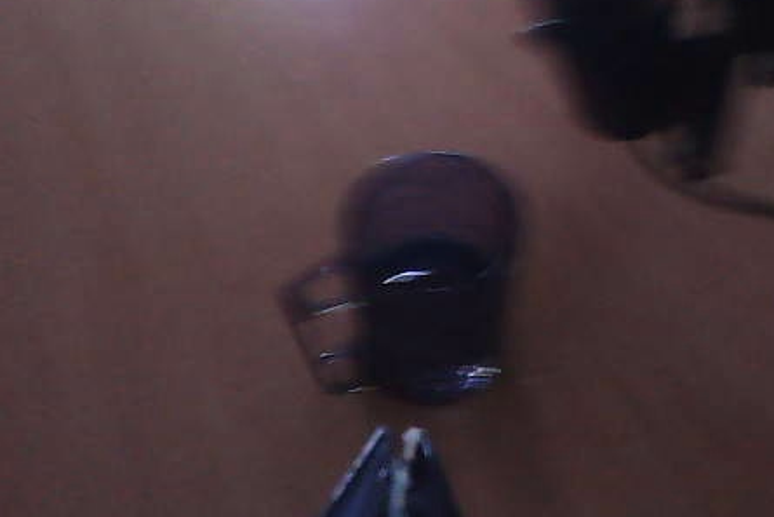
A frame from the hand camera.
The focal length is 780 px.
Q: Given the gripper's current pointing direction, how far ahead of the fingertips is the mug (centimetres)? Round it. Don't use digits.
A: Thirteen centimetres.
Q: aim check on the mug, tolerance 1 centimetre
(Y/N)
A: N.
